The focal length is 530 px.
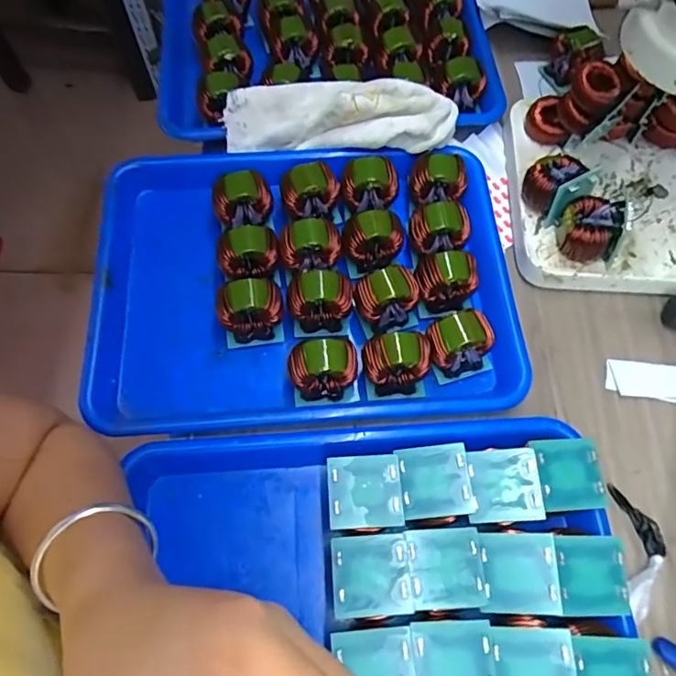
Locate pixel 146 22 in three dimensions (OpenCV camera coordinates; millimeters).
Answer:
(-522, -858, 1441)

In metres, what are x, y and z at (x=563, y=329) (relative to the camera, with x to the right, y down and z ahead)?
(0.190, -0.007, 0.445)

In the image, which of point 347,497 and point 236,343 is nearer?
point 347,497

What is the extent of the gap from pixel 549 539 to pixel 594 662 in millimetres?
68

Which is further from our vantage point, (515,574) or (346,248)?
(346,248)

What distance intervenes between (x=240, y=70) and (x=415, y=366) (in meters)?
0.35

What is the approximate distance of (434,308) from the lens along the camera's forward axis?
0.43 meters

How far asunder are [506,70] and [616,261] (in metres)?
0.27

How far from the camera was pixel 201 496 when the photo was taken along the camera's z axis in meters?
0.38

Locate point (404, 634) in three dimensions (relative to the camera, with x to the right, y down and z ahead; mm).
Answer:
(38, 172, 307)

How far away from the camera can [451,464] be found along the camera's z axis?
346mm

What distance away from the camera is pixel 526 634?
306 mm

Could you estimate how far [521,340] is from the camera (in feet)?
1.35

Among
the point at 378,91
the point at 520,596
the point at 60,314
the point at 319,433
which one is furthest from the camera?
the point at 60,314

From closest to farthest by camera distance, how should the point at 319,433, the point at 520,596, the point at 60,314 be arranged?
1. the point at 520,596
2. the point at 319,433
3. the point at 60,314

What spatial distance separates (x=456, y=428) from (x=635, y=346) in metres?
0.18

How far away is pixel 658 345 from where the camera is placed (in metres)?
0.44

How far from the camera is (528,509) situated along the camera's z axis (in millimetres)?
334

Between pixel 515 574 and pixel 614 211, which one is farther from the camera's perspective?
pixel 614 211

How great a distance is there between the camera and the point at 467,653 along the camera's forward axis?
0.999 feet

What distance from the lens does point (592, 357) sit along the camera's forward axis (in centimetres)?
43.5

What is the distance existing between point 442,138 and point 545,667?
1.309 ft

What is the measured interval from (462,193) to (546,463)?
23.7cm
